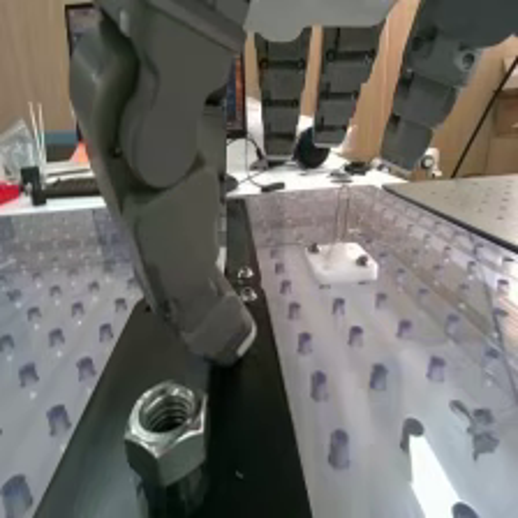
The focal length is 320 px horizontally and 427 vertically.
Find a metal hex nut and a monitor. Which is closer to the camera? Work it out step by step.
Metal hex nut: pixel (165, 440), depth ~ 7.0 cm
Monitor: pixel (79, 19), depth ~ 93.7 cm
Depths: 7.0 < 93.7
Closer: metal hex nut
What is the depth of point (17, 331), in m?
0.164
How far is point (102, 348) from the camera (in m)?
0.149
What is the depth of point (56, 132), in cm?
224.6
